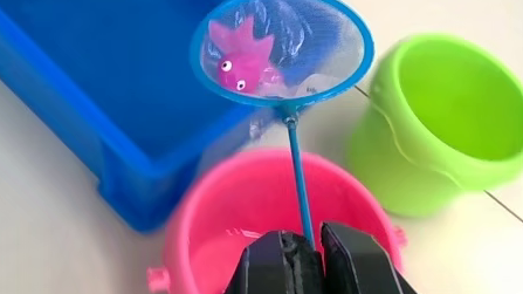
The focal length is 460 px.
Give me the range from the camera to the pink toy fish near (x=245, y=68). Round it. Approximately 0.19 meters.
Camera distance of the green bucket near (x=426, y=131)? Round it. Approximately 0.28 meters.
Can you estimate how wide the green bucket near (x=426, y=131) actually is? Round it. Approximately 0.13 meters.
